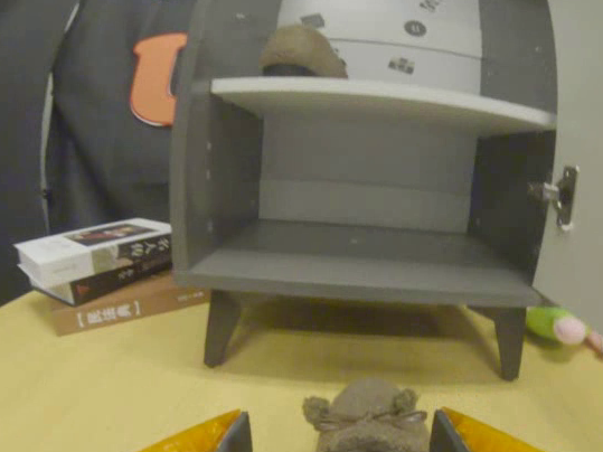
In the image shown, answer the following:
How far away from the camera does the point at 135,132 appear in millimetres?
771

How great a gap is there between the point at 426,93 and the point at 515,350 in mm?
328

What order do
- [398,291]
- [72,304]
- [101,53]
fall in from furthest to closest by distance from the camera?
[101,53] → [72,304] → [398,291]

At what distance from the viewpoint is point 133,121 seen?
76.5 cm

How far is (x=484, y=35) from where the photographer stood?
47.2 cm

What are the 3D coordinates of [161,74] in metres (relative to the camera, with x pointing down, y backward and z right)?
(-0.428, -0.746, -0.340)

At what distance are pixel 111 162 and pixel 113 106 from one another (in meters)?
0.163

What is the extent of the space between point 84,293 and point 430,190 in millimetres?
527

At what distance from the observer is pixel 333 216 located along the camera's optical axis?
1.758 ft

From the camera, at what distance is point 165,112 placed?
0.763 metres

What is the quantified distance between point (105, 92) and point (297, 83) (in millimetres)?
700

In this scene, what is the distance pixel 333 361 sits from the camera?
37.6 cm

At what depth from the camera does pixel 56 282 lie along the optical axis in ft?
1.290

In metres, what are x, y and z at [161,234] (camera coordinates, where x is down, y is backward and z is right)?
(0.009, -0.553, -0.226)

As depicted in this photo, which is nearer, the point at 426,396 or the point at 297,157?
the point at 426,396

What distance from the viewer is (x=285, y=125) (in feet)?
1.682

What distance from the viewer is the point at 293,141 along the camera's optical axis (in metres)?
0.519

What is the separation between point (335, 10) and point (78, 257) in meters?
0.592

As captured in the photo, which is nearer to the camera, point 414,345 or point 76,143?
point 414,345

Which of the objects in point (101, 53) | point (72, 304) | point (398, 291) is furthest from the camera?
point (101, 53)

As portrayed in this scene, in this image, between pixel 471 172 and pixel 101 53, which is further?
pixel 101 53

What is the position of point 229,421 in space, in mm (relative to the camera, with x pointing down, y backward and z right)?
(90, -126, -32)

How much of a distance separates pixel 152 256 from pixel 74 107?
1.938ft
